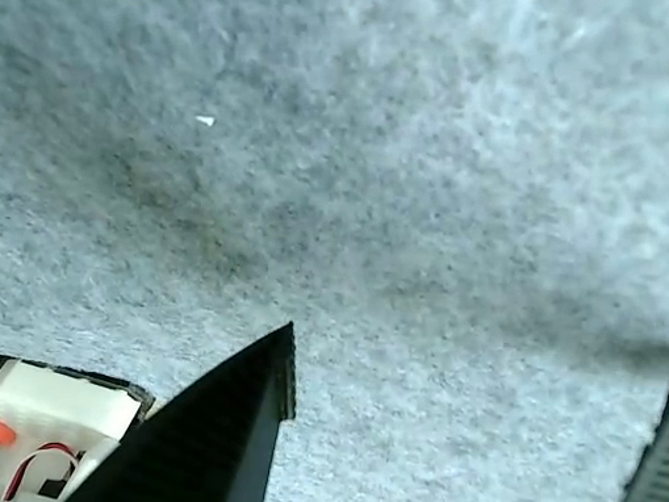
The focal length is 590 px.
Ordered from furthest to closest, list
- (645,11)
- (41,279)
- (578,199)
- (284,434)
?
(284,434), (41,279), (578,199), (645,11)

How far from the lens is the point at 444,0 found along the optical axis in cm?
7.5

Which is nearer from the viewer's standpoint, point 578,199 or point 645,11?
point 645,11

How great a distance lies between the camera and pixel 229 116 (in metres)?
0.101

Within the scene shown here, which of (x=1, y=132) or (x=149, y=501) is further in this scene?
(x=1, y=132)

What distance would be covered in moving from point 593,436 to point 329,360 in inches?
2.61

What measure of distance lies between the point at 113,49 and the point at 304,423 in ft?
0.433

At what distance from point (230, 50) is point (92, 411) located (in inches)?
6.79

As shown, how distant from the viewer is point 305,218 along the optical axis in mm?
114

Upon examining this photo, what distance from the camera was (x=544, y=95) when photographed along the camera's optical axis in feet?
0.261

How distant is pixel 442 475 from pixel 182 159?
132 millimetres

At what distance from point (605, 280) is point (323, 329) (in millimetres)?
65

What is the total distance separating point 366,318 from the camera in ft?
0.438

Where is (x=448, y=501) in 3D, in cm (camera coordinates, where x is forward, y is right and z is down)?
(20.3, 3.9, 8.6)

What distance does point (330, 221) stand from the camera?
112 mm

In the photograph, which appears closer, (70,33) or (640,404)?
(70,33)

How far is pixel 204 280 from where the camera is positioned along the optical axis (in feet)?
0.467

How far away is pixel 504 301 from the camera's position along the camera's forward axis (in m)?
0.114

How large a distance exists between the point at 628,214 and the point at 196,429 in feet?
0.247

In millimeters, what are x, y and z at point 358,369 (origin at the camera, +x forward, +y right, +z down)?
(153, 6, 31)

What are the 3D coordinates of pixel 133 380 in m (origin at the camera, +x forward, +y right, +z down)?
(0.211, -0.072, 0.046)

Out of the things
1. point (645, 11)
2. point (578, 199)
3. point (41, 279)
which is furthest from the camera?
point (41, 279)

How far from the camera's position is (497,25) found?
7.5cm
